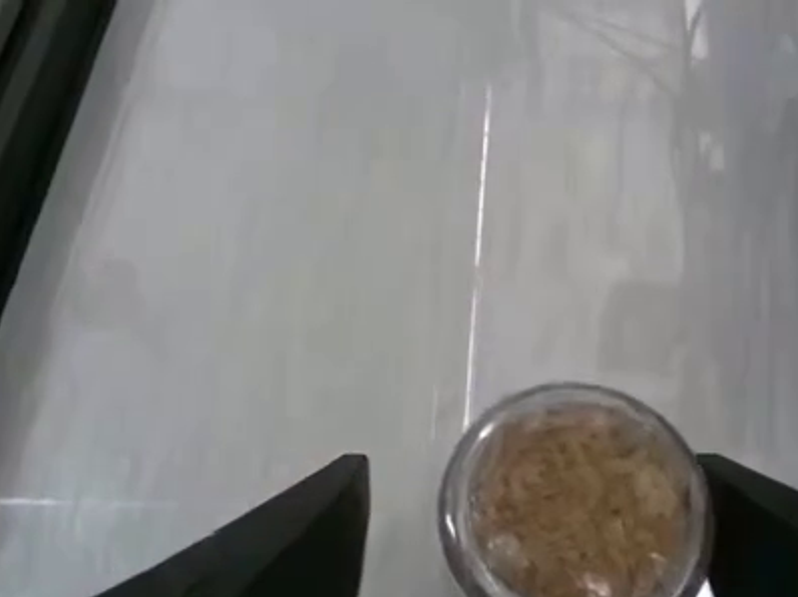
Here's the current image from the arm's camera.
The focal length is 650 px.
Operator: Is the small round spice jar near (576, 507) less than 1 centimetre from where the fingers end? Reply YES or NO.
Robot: NO
